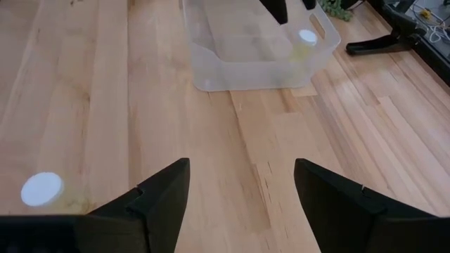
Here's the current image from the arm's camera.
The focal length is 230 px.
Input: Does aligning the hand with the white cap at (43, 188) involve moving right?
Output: No.
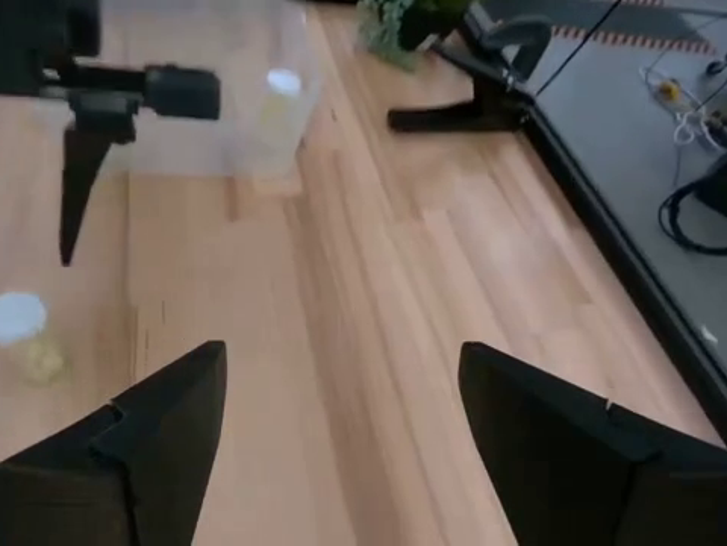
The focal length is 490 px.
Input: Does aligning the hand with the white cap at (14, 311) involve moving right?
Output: No.
